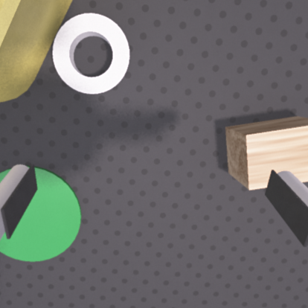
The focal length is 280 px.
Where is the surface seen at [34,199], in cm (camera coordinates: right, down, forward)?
(-10.4, 3.9, 23.4)

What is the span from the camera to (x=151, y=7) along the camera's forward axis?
0.213 metres

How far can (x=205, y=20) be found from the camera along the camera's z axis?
8.66 inches

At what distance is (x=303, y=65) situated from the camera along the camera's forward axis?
237 mm

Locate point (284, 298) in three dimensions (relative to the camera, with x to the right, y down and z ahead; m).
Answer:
(0.128, 0.143, 0.291)

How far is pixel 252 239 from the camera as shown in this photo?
0.271 meters

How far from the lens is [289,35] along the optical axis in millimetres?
230

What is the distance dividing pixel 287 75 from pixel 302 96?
2.2 cm

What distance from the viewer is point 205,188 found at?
25.4cm

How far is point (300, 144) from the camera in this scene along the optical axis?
0.209 meters

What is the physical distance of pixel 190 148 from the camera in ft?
0.798

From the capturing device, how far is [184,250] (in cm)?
26.6

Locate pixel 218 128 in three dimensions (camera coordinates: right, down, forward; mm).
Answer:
(54, -22, 242)
